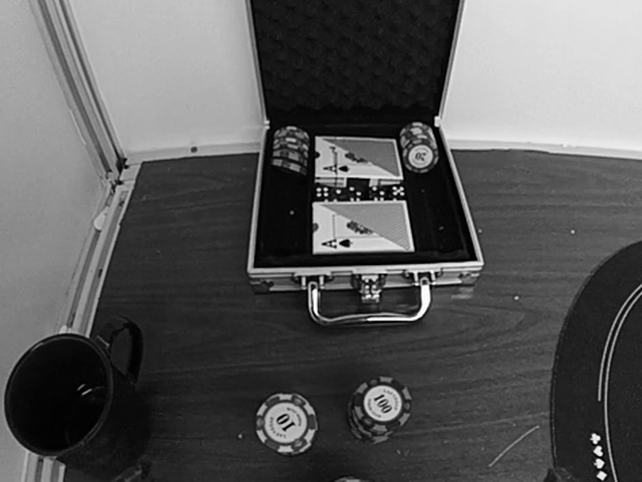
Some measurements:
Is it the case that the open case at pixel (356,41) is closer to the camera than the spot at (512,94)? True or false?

true

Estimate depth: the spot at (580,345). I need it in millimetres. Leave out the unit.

357

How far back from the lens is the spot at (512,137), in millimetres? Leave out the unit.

544

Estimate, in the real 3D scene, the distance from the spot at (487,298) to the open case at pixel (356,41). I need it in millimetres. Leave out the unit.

279

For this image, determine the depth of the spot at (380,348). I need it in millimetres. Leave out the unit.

369

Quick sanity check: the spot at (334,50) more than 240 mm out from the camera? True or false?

true

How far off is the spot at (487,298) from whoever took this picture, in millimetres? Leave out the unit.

397

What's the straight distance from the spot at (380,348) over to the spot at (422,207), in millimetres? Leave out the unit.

152

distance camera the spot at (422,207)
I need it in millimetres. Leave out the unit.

444

